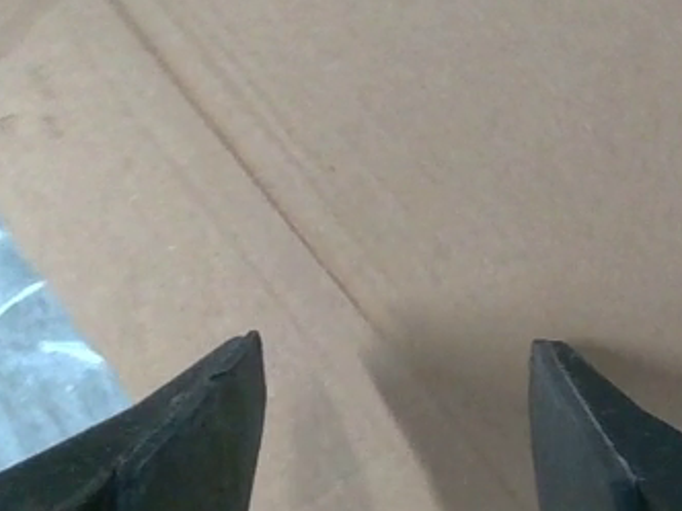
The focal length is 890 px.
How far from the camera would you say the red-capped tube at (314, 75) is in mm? not in frame
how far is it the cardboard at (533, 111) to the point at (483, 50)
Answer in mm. approximately 13mm
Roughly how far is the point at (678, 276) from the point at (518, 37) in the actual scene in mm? approximately 46mm
